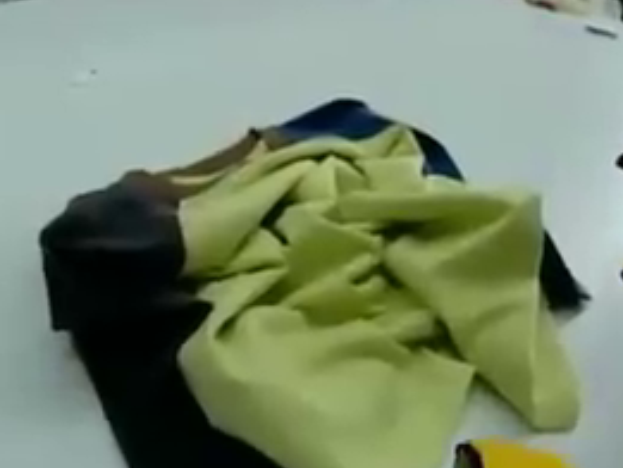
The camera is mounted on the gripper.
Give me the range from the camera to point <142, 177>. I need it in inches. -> roughly 12.1 in
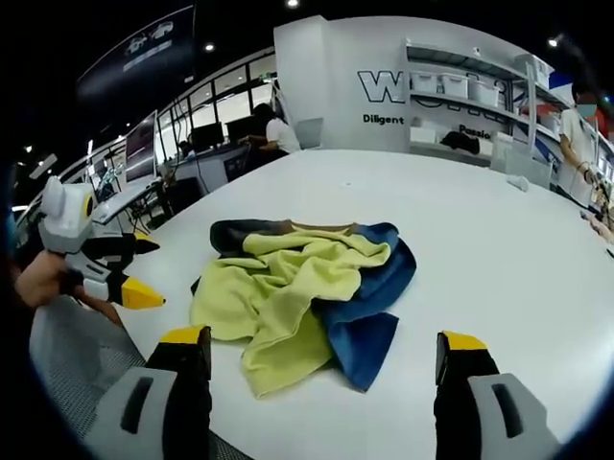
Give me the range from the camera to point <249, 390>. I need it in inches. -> roughly 5.7 in
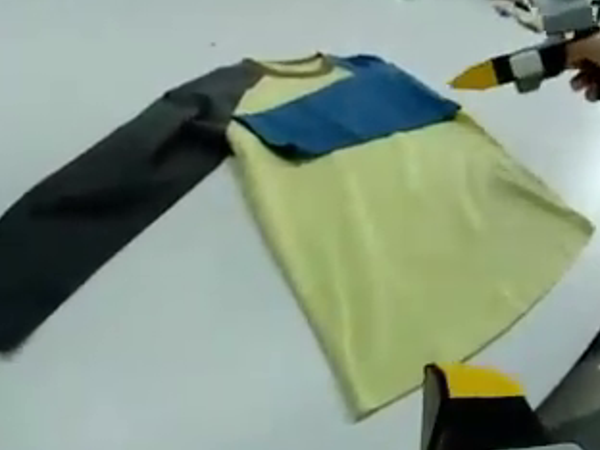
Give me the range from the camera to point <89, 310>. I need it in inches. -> roughly 9.3 in
